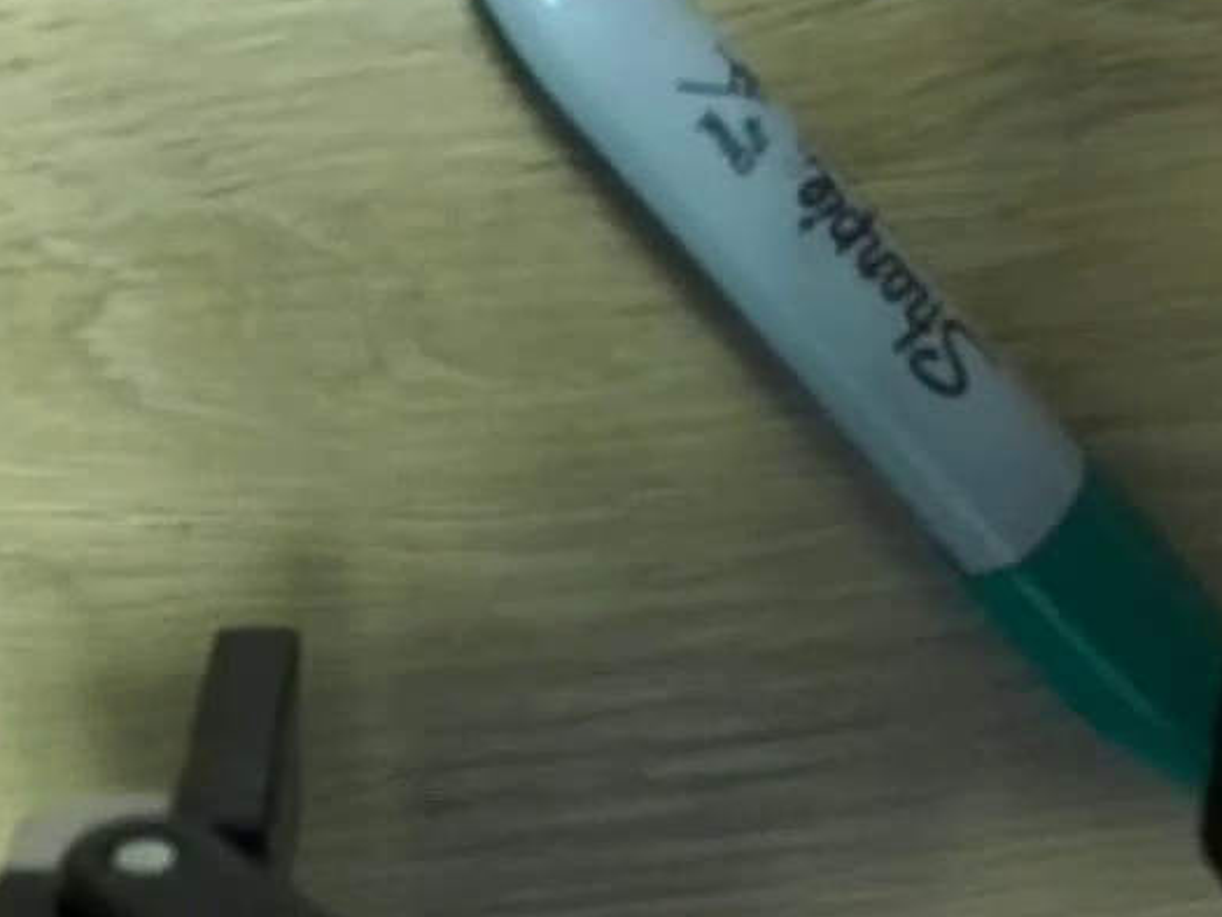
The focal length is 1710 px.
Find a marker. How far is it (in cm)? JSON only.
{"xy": [798, 262], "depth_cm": 17.8}
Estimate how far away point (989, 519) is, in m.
0.190
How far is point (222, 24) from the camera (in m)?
0.185
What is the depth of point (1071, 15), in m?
0.182
